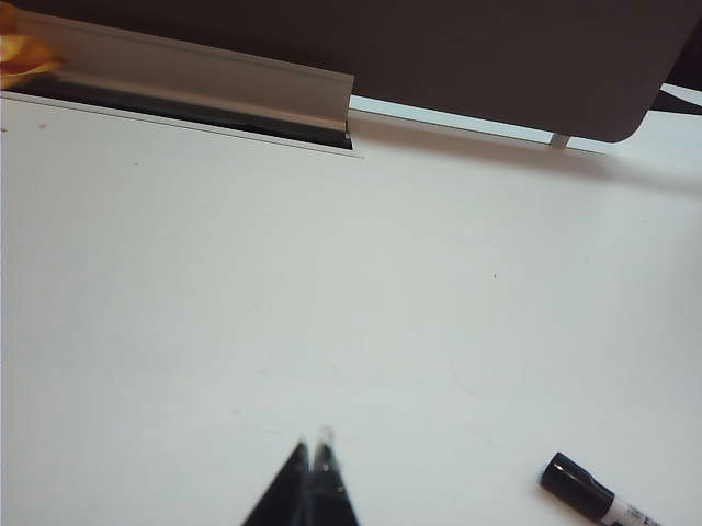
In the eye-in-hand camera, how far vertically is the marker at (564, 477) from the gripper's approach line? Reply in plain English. Measured in the wrist cam image, the marker at (564, 477)'s vertical distance from the end effector's aim line is 13.0 cm down.
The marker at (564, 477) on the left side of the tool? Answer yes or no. no
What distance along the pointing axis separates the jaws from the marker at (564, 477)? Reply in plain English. Along the tool axis, the marker at (564, 477) sits beyond the tool tip by 10.0 cm.
